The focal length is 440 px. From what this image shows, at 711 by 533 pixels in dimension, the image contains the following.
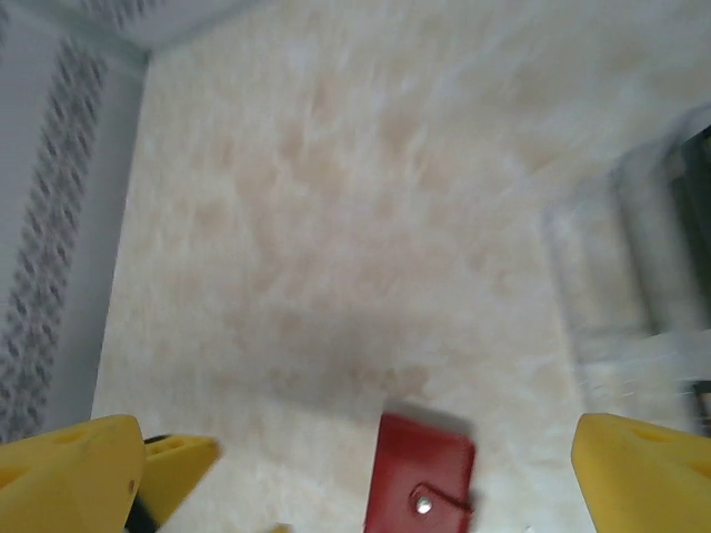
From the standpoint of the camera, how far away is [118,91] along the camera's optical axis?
2.372ft

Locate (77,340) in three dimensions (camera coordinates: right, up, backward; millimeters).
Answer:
(-436, -108, -678)

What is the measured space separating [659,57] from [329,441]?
14.78 inches

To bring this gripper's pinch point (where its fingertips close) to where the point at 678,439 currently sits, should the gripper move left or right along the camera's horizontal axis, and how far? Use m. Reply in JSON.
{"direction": "right", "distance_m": 0.056}

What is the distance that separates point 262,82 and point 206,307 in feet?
0.90

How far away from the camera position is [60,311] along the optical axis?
66.1 cm

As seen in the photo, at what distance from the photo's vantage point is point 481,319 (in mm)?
321

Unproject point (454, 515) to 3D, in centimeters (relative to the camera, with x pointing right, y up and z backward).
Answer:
(6.7, -16.6, -29.4)

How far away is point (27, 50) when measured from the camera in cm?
62.5

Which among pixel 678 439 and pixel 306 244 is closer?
pixel 678 439

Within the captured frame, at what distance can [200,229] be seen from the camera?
544 millimetres

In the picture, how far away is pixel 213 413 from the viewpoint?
47.7 cm

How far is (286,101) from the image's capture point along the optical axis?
19.10 inches

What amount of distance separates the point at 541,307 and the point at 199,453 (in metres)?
0.25

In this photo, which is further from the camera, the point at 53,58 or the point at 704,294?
the point at 53,58

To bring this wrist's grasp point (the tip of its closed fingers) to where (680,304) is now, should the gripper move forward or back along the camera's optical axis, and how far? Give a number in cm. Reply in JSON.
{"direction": "forward", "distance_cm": 12.6}

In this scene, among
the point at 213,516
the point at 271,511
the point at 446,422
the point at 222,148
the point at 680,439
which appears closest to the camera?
the point at 680,439

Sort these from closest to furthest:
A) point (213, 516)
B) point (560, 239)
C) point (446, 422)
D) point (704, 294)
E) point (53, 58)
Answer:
point (704, 294)
point (560, 239)
point (446, 422)
point (213, 516)
point (53, 58)

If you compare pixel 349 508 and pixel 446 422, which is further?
pixel 349 508

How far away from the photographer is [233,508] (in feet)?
1.43

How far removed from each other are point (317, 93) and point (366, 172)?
0.397ft

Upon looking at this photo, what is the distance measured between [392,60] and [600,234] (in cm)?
24.6

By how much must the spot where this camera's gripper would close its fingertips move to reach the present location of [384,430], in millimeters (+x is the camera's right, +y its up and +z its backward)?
(22, -88, -245)

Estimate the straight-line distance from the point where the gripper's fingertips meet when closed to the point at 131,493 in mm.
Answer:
49

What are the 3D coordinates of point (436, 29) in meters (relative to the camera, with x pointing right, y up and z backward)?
(0.071, 0.213, -0.382)

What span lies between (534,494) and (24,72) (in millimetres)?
808

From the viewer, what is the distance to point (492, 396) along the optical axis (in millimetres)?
307
